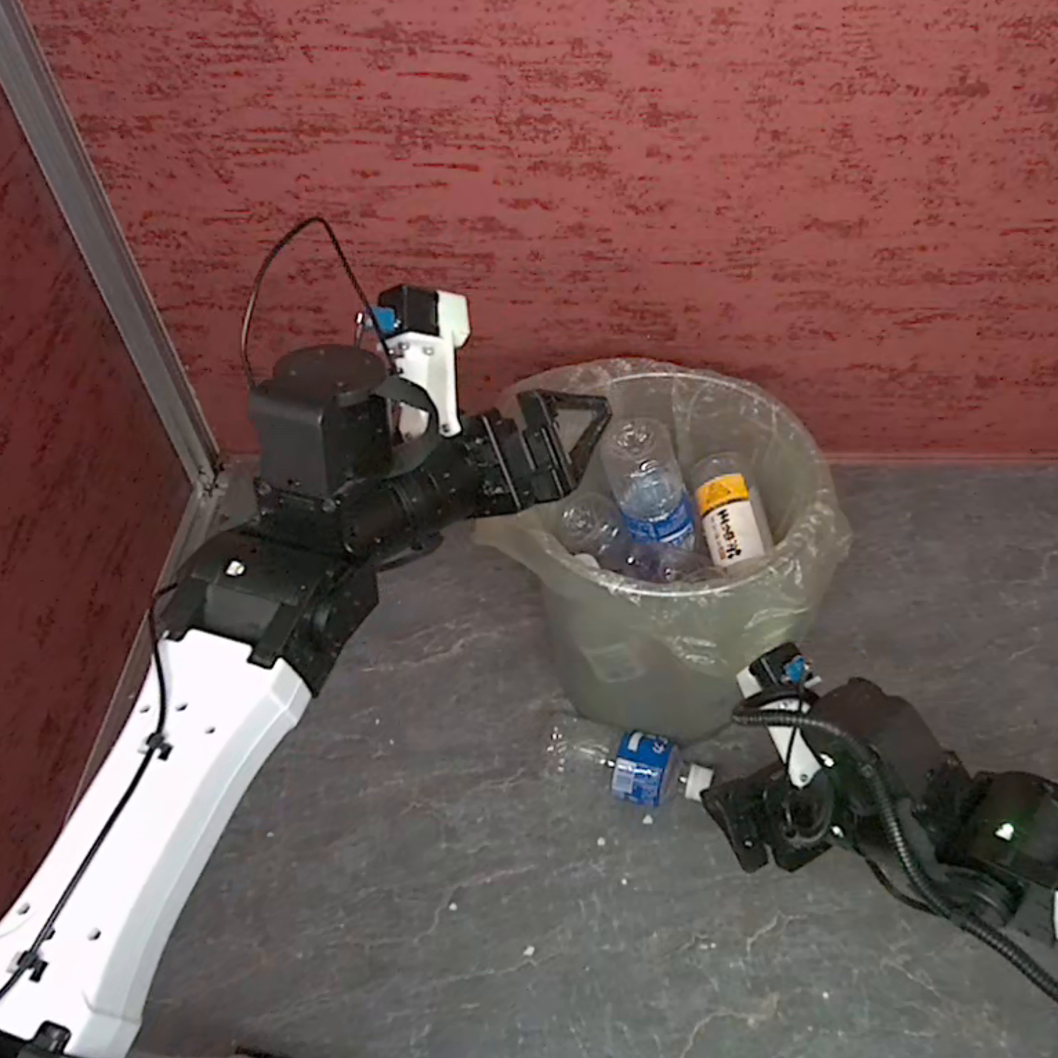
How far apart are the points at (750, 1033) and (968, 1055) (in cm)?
17.9
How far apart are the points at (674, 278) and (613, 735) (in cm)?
47.9
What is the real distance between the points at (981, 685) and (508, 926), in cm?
53.4
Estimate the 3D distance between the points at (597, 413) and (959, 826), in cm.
33.9
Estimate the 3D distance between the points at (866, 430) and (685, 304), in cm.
29.8
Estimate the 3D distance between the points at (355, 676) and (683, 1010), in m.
0.470
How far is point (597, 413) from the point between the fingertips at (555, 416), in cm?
5.4
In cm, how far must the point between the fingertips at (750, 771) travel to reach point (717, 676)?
7.9
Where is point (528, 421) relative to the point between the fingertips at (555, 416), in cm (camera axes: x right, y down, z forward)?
-0.9, 1.6, -9.0
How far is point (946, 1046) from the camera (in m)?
0.824
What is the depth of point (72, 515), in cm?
99.9
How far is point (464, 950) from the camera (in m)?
0.876
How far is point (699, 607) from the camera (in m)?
0.758
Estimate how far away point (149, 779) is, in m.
0.444
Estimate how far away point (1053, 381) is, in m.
1.170
